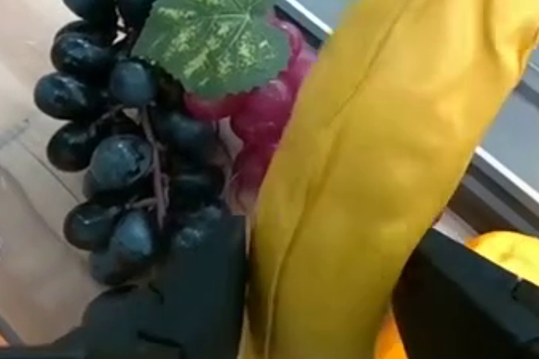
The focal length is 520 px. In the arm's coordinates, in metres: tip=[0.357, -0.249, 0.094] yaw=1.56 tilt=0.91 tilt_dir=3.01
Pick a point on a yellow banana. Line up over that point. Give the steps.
Yellow banana: pixel (409, 94)
Going straight down, the gripper lands at: (326, 240)
Error right in the image ≈ 0.003 m
Error up in the image ≈ 0.006 m
Image right, in the arm's axes = (cos(yaw), sin(yaw)) = (cos(1.56), sin(1.56)) = (0.011, 1.000)
Image up, in the arm's axes = (-sin(yaw), cos(yaw)) = (-1.000, 0.011)
Move = error right · image right + error up · image up = 0.003 · (0.011, 1.000) + 0.006 · (-1.000, 0.011) = (-0.006, 0.003) m
Goal = tip + move = (0.357, -0.249) + (-0.006, 0.003) = (0.351, -0.246) m
Length of the move = √((-0.006)² + 0.003²) = 0.007 m
Lined up already (within 0.02 m)? 0.007 < 0.02, so yes
